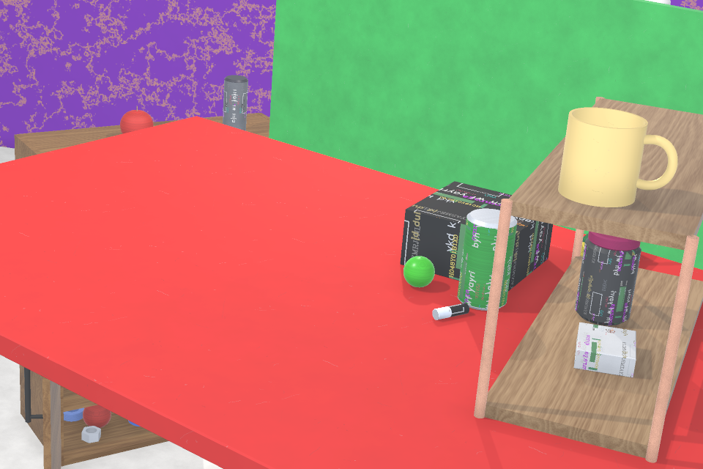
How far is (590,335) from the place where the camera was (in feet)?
4.830

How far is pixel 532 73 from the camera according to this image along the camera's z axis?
2174mm

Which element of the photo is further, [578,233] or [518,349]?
[578,233]

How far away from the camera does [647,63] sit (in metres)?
2.039

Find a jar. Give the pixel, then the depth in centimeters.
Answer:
(607, 278), 153.5 centimeters

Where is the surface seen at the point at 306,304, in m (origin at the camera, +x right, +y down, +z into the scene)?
(-0.058, 0.091, 1.590)

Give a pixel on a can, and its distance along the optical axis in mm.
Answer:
[482, 258], 1586 mm

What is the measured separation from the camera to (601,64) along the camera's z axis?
6.856 feet

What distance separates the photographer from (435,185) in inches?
92.95

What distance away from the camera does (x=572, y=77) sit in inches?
83.81

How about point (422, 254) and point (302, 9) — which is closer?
point (422, 254)

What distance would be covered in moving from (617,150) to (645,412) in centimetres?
30.8

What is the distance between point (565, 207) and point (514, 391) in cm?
24.0

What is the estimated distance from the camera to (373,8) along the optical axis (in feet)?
7.703

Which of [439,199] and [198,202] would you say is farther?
[198,202]

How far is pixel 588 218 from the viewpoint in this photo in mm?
1233

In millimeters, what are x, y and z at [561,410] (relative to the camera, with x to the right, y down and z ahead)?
(230, 193, 1342)

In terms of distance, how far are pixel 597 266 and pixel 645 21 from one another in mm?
649

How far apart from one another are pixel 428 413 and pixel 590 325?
274 mm
